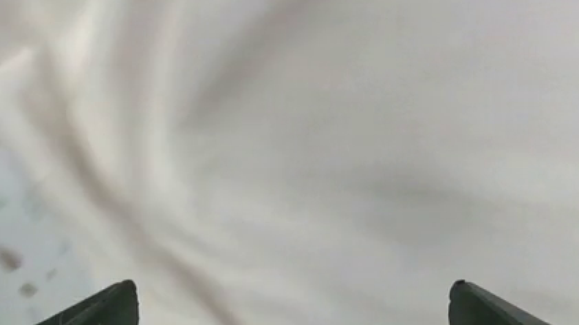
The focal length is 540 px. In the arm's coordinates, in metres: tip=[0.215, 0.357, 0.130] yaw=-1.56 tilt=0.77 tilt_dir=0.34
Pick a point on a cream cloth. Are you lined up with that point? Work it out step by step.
Cream cloth: at (296, 112)
Spot straight below the gripper: (368, 230)
Offset right in the image: about -0.035 m
Offset up in the image: about 0.056 m
Image right, in the arm's axes = (cos(yaw), sin(yaw)) = (cos(-1.56), sin(-1.56)) = (0.011, -1.000)
Image up, in the arm's axes = (-sin(yaw), cos(yaw)) = (1.000, 0.011)
Move = offset right * image right + offset up * image up = -0.035 * (0.011, -1.000) + 0.056 * (1.000, 0.011) = (0.056, 0.036) m
New position = tip + move = (0.215, 0.357) + (0.056, 0.036) = (0.271, 0.393) m
Length of the move = sqrt(0.056^2 + 0.036^2) = 0.067 m
Lined up (within 0.02 m)? 0.067 >= 0.02, so no
